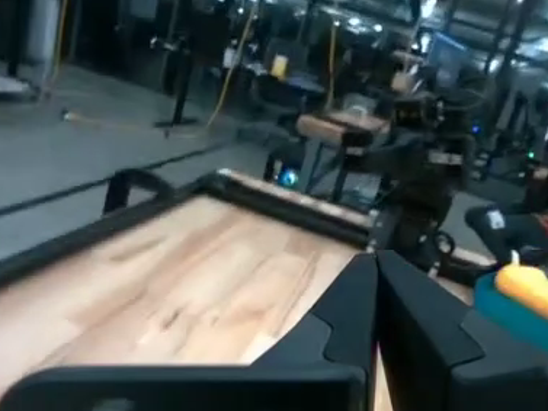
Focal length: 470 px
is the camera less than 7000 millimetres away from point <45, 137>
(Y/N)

Y

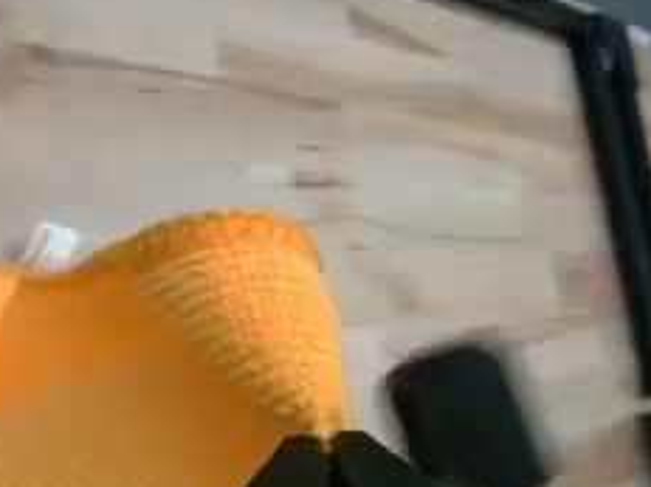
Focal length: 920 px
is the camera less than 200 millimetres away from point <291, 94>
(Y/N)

N

